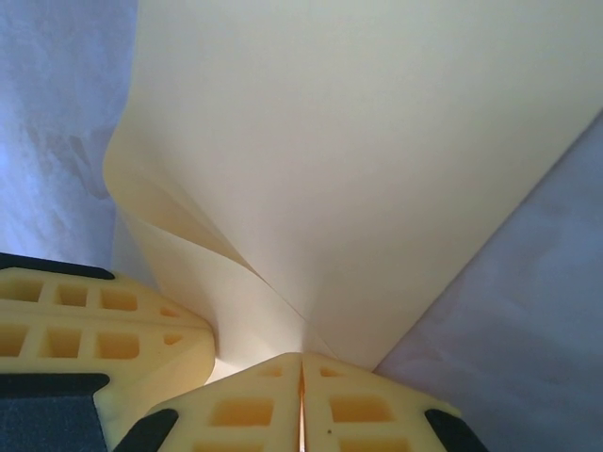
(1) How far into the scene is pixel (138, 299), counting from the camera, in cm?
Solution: approximately 11cm
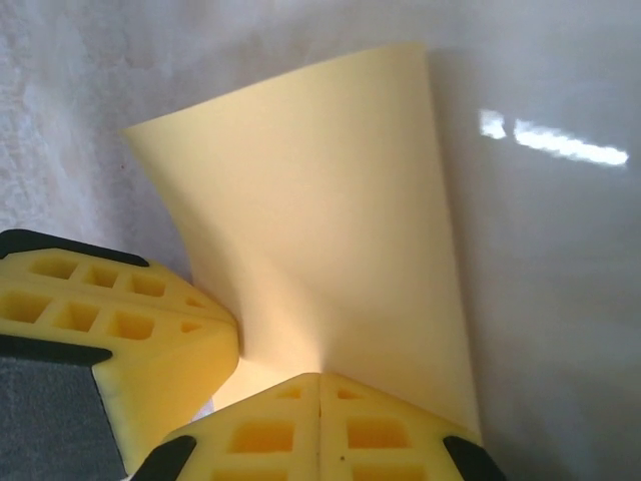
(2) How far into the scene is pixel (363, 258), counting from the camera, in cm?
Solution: approximately 7cm
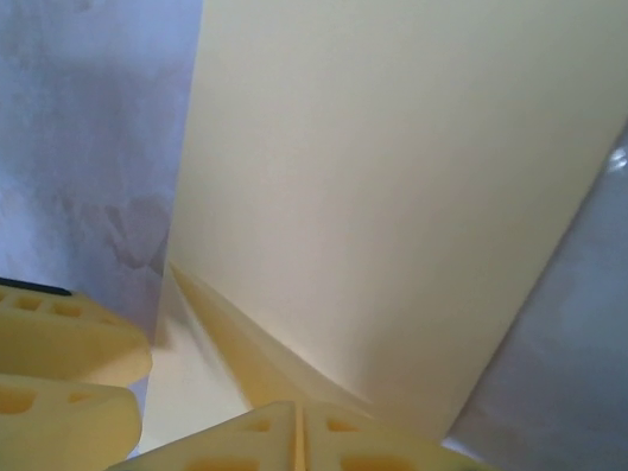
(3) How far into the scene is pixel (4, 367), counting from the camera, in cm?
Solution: approximately 13cm
